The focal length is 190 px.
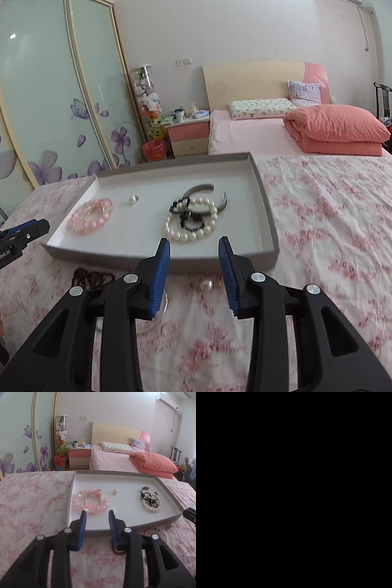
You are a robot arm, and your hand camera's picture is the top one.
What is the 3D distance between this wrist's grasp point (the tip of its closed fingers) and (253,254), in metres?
0.054

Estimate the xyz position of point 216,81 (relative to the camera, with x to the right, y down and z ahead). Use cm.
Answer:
(22.4, -122.8, 172.3)

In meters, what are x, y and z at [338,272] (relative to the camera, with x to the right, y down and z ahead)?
(0.147, 0.079, 0.137)

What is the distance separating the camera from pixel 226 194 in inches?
10.12

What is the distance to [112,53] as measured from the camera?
142.2 centimetres

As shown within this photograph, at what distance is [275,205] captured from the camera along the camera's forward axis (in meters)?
0.240

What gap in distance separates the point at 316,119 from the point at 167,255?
3.608ft

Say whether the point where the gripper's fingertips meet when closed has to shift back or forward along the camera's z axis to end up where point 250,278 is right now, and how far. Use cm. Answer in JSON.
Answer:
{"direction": "back", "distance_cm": 5.5}

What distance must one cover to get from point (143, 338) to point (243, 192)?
229 millimetres

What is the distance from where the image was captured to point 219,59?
63.65 inches

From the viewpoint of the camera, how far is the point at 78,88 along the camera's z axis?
1.083 metres

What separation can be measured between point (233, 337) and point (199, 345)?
0.029 m

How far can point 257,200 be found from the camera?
0.241 m

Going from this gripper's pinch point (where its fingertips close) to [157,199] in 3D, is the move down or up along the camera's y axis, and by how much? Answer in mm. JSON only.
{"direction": "up", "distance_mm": 30}

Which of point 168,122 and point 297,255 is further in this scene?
point 168,122

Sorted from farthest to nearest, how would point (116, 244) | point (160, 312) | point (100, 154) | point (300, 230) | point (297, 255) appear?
point (100, 154), point (116, 244), point (300, 230), point (297, 255), point (160, 312)

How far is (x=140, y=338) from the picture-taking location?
128 millimetres

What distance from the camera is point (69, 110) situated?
40.79 inches

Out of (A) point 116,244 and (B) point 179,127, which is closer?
(A) point 116,244

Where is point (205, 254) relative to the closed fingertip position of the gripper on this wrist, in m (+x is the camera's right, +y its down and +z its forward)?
(0.010, 0.028, 0.067)

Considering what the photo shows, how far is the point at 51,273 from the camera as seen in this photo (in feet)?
0.646

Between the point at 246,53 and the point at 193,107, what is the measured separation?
2.948 feet

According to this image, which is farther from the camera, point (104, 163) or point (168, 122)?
point (168, 122)

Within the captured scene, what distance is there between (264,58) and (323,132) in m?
1.370

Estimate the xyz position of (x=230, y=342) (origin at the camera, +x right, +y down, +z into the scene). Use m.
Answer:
(0.029, 0.121, 0.117)

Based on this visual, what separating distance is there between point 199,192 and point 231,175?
0.215 feet

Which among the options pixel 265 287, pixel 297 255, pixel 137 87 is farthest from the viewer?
pixel 137 87
